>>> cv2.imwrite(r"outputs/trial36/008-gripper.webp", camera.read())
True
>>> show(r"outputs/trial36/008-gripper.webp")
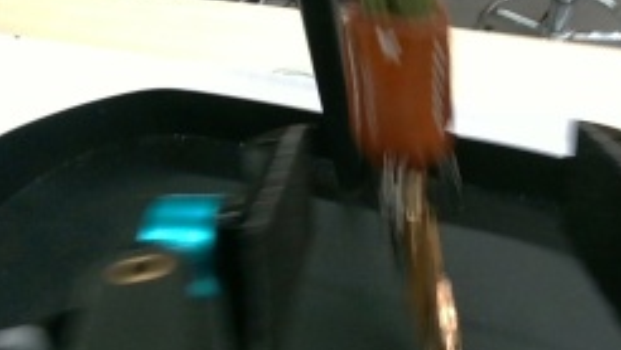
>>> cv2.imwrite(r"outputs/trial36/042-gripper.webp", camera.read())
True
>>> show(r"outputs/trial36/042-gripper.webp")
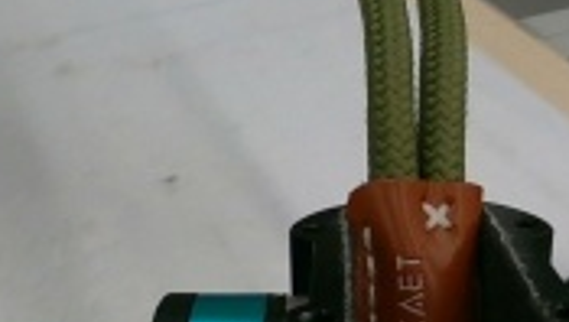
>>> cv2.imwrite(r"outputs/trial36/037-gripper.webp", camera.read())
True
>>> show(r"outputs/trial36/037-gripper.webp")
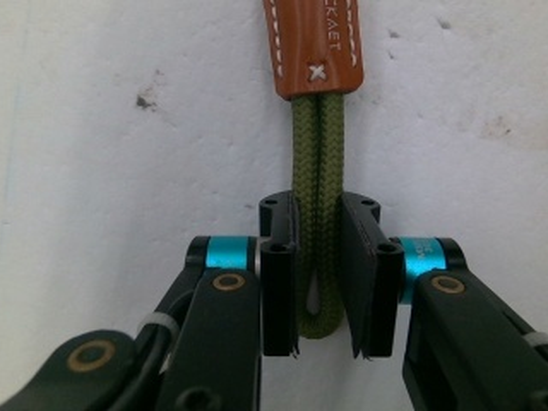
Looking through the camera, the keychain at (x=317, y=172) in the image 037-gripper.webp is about 92 millimetres away.
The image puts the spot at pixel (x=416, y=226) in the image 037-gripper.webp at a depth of 110 millimetres.
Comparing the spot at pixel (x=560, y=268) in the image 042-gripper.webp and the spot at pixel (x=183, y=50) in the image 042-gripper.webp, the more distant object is the spot at pixel (x=183, y=50) in the image 042-gripper.webp.
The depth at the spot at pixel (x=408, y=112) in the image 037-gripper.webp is 106 millimetres.
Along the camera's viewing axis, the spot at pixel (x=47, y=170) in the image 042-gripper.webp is 389 millimetres out.
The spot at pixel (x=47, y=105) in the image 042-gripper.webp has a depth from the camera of 436 millimetres.
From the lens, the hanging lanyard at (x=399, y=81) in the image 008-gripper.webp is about 96 millimetres away.
